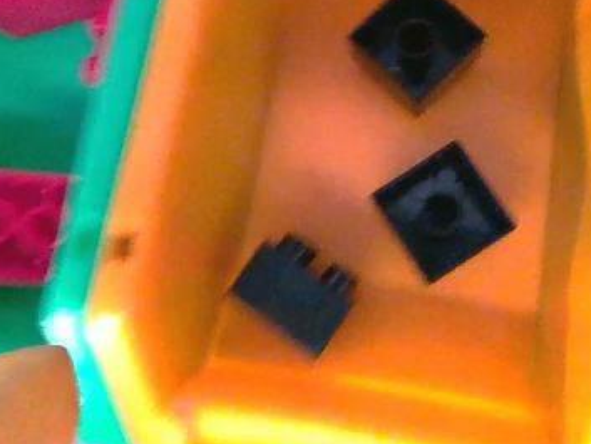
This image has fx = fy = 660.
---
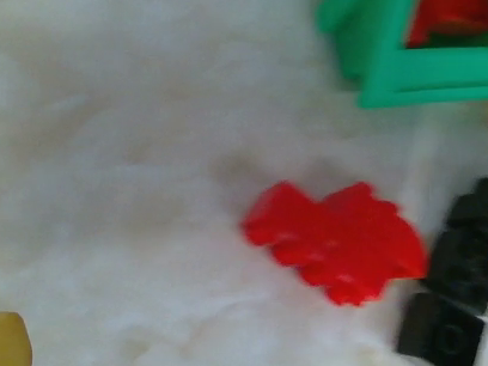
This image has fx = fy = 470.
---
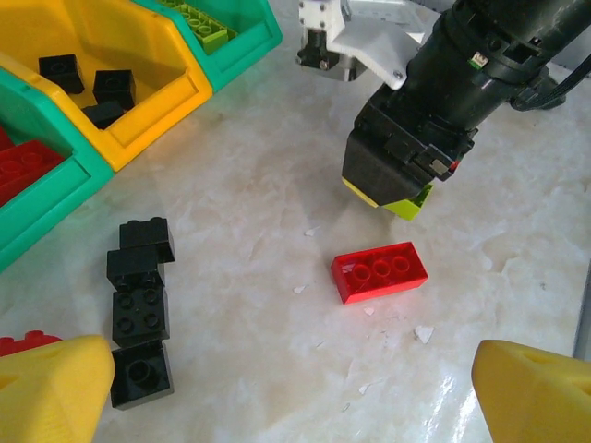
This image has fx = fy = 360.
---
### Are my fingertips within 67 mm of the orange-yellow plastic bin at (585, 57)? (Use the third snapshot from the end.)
no

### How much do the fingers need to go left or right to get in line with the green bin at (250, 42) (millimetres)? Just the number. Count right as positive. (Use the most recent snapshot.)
-43

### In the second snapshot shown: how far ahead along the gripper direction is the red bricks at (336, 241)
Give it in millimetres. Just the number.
96

